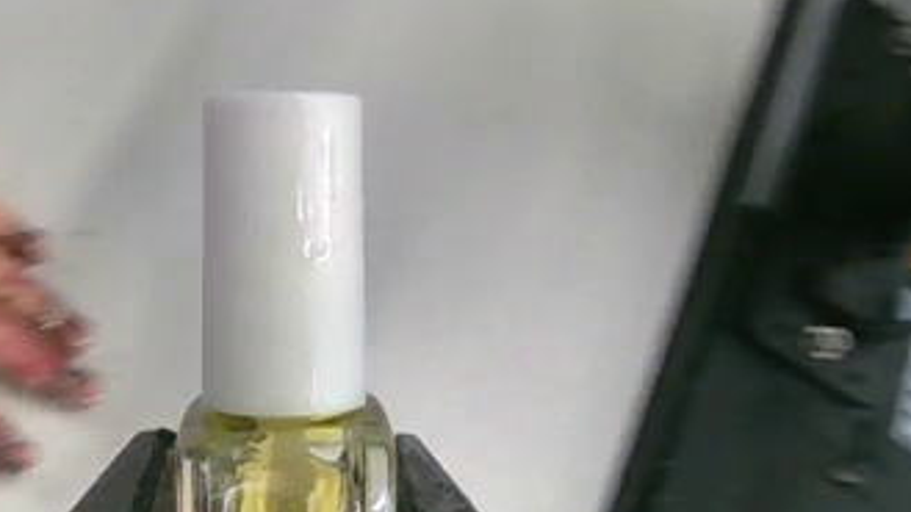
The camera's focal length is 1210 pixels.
(1) Real dimensions only: which is smaller, the bottle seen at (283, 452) or the cap seen at (283, 136)?
Solution: The cap
(2) Does the cap seen at (283, 136) need to move down or up in the image so that it reaches the bottle?
Solution: Down
